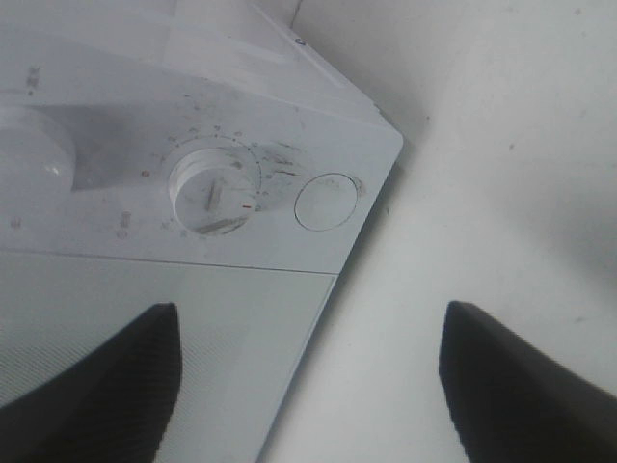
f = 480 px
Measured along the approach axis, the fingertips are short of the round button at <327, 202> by 13.4 cm.
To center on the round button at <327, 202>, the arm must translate right.
